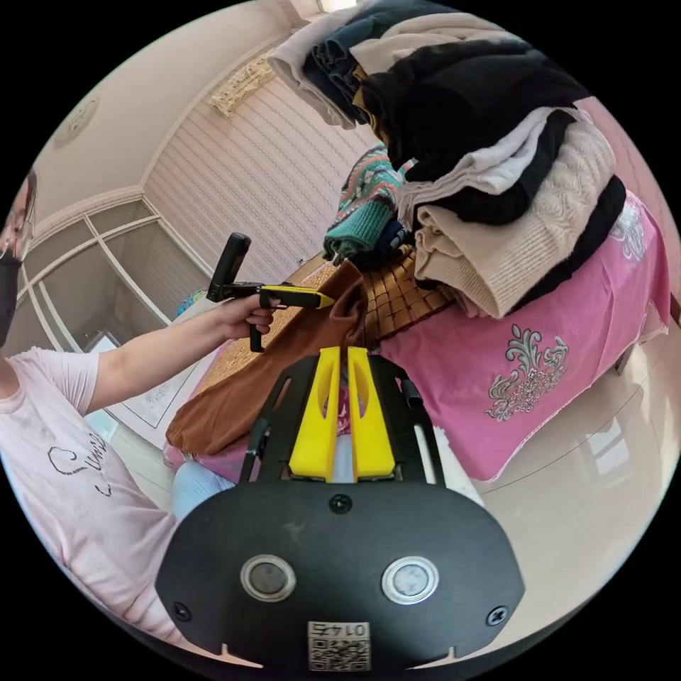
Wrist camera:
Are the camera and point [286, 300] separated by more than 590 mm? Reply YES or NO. NO.
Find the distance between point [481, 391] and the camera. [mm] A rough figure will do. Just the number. 194
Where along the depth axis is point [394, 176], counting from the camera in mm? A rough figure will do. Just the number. 323
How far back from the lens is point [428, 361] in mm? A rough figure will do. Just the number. 210
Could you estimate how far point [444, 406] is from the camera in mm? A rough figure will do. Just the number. 208
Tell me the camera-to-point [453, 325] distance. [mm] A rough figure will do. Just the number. 205
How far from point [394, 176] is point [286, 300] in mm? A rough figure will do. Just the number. 351
